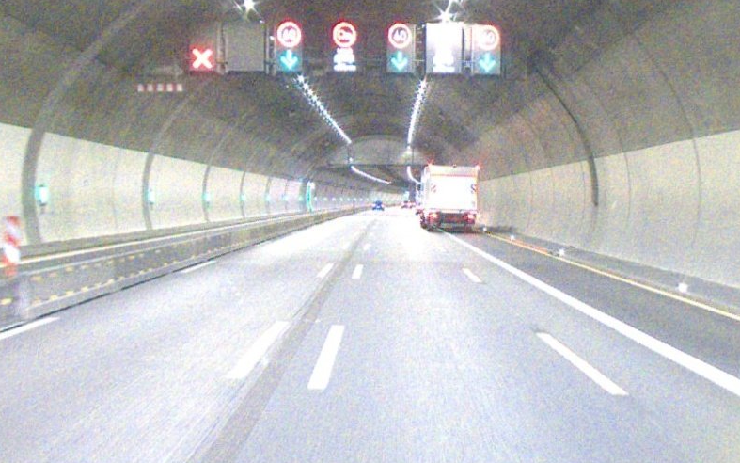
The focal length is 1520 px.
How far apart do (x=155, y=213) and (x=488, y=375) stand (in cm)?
5071

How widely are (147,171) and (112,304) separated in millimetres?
39900

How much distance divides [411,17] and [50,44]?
20.5 metres

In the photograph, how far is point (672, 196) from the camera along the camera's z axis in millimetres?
37842

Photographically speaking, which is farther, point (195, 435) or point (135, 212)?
point (135, 212)

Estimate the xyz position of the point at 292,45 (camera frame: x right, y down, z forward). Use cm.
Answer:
(-238, -545, 4679)

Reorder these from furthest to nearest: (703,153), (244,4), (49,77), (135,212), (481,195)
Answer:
(481,195) > (135,212) > (244,4) > (49,77) > (703,153)

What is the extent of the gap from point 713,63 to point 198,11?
20896 millimetres

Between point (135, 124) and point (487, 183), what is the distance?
28.0 m

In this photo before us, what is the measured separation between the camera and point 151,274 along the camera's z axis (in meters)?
27.5

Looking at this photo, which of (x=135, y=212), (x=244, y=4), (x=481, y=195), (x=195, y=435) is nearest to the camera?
(x=195, y=435)

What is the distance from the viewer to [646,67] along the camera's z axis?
117ft

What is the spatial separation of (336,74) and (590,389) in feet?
114

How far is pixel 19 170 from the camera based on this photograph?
40.1m

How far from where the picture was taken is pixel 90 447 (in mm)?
9414

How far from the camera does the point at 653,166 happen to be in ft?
132

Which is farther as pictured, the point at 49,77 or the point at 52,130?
the point at 52,130

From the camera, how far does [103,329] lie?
17.6 meters

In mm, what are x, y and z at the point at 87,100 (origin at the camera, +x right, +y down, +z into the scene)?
(-8330, -3687, 45100)

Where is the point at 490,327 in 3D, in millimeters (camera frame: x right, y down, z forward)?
(1558, 1192, 19631)

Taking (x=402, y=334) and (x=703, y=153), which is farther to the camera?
(x=703, y=153)

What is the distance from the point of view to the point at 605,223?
4889cm

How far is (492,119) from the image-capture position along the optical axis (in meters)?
76.5
